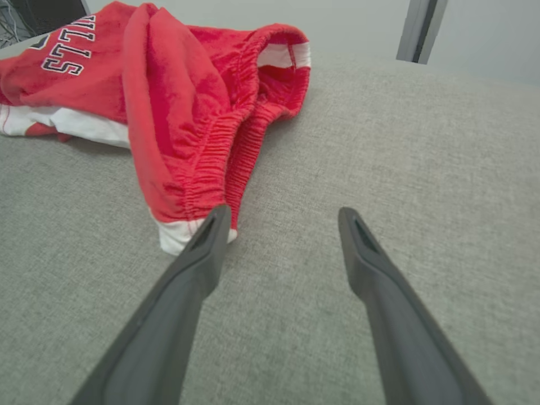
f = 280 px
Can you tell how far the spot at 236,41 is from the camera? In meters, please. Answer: The depth at the spot at 236,41 is 0.208 m.
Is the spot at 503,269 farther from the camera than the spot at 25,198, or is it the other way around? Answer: From the camera's viewpoint, the farther of the spot at 503,269 and the spot at 25,198 is the spot at 25,198.
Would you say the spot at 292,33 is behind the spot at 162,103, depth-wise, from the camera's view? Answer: Yep.
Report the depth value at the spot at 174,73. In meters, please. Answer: The distance from the camera to the spot at 174,73 is 0.147 m.
